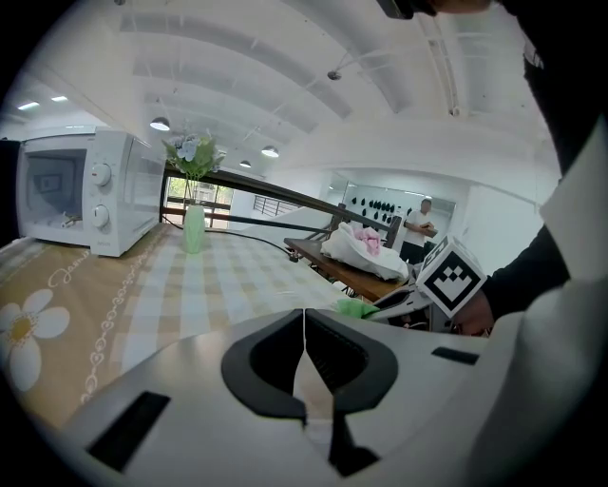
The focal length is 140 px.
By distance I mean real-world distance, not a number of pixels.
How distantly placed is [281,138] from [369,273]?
562.0 cm

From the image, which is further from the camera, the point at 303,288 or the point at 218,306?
the point at 303,288

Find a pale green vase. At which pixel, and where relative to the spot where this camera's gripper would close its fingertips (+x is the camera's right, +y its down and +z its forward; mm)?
(193, 228), offset (-279, -83, 198)

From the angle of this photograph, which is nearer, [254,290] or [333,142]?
[254,290]

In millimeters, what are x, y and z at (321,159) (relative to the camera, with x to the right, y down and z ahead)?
(554, -2314, 3760)

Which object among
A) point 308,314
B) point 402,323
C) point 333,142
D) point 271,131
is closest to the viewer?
point 308,314

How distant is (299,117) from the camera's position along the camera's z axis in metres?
3.442

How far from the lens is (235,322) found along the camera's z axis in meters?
0.183

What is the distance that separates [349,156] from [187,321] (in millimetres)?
3851

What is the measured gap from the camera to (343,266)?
621mm

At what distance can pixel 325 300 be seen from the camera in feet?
1.003

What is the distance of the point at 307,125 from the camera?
146.18 inches

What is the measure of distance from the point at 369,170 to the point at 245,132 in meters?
4.474

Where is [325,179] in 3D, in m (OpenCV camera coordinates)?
(0.691, -1.823, 4.058)

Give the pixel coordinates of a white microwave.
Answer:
(76,189)

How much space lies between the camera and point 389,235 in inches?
92.51

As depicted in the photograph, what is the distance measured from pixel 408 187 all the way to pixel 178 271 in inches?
194.78

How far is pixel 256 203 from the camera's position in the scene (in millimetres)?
6635

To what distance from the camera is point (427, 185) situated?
2.887 m
